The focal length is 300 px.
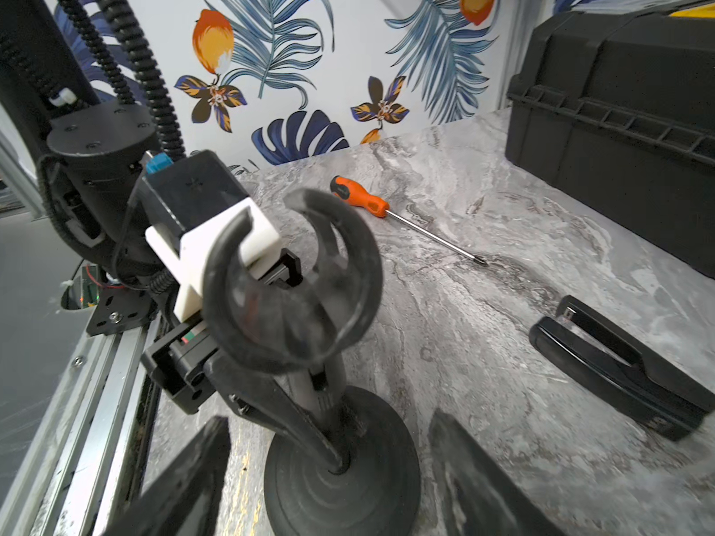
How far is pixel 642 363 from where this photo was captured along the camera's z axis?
0.782 feet

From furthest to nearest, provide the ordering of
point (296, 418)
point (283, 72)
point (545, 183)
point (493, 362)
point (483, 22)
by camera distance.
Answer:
point (483, 22), point (283, 72), point (545, 183), point (493, 362), point (296, 418)

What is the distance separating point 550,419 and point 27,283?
64.9cm

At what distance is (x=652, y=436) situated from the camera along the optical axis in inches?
9.14

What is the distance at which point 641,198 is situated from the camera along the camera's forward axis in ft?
1.158

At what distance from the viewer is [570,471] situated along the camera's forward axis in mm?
219

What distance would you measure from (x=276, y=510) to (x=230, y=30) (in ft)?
2.155

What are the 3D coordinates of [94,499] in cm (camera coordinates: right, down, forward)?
(-20.3, 16.6, 21.7)

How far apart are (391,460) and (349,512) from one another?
0.127ft

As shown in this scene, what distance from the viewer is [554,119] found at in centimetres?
41.4

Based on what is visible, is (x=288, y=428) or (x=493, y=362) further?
(x=493, y=362)

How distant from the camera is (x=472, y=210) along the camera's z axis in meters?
0.439

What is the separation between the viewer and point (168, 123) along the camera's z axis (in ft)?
0.400

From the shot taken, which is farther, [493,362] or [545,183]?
[545,183]

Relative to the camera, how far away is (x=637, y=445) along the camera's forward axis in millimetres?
229

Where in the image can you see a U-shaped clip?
(301,329)

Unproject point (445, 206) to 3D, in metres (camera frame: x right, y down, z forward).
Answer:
(0.127, -0.086, 0.455)

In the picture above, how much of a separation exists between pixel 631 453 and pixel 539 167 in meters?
0.366
